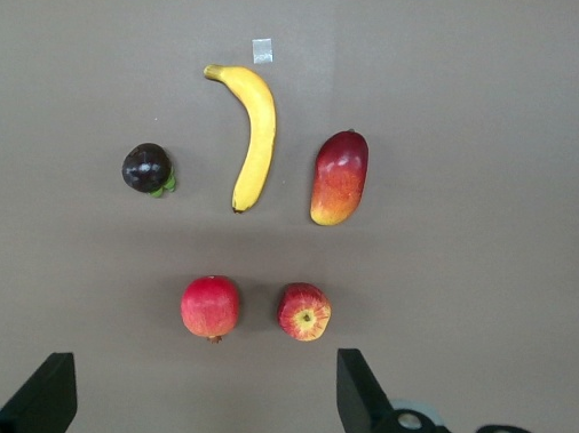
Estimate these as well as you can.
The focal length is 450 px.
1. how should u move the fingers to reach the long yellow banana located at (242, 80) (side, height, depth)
right by 0.6 inches; up by 6.6 inches; forward by 15.5 inches
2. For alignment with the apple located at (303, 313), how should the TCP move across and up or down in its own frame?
right by 3.7 inches; down by 4.9 inches
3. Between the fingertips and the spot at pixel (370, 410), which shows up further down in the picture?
the spot at pixel (370, 410)
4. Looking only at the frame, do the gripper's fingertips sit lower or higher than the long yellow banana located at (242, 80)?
lower
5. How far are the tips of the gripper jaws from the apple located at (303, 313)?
16.3 inches
